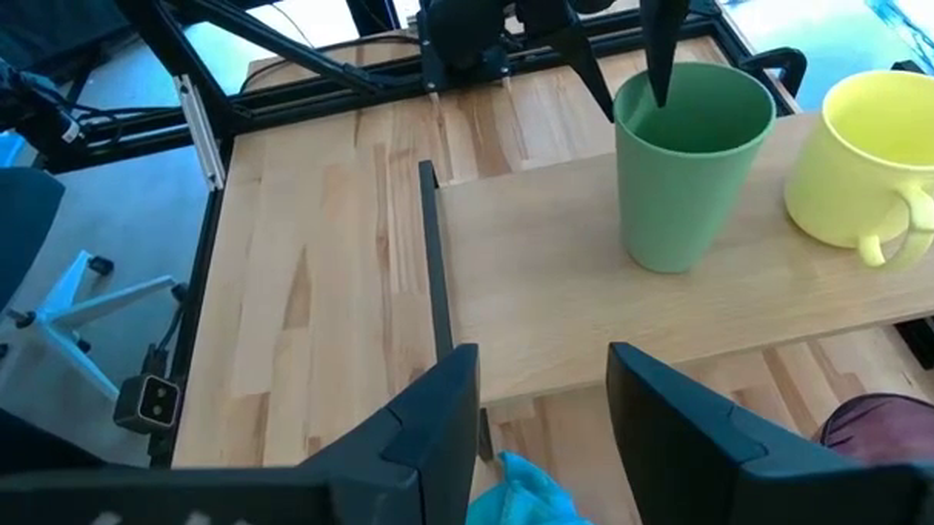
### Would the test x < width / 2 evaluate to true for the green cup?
no

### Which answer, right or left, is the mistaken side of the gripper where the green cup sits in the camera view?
left

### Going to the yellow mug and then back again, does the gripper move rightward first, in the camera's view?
yes

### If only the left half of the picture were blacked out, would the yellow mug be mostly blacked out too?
no

